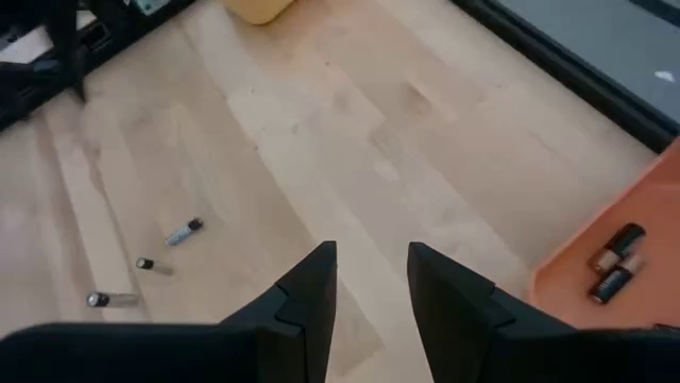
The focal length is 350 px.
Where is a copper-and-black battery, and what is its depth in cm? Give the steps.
Pixel: (622, 245)
Opposite edges: (596, 271), (641, 226)
Apparent size = sqrt((641 - 596)**2 + (271 - 226)**2) = 64 px
Real size ~ 5.2 cm
Distance from the camera = focal length * real size / apparent size = 350 * 5.2 / 64 = 28.4 cm
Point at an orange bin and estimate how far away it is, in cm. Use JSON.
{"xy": [643, 306], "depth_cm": 26.6}
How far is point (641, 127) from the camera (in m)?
0.31
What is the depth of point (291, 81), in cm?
43.1
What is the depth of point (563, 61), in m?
0.34
